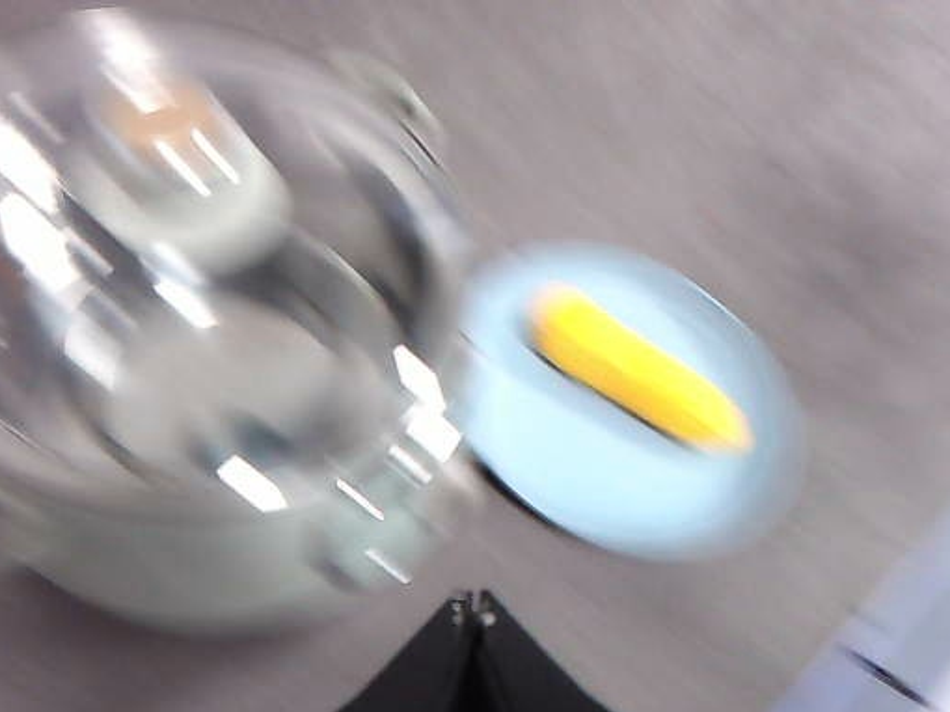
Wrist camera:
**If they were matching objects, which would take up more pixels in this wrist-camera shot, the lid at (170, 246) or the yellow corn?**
The lid.

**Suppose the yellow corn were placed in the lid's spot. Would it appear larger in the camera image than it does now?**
Yes.

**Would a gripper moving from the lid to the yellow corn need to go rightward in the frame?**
Yes.

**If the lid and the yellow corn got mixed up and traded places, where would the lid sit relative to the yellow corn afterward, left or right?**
Right.

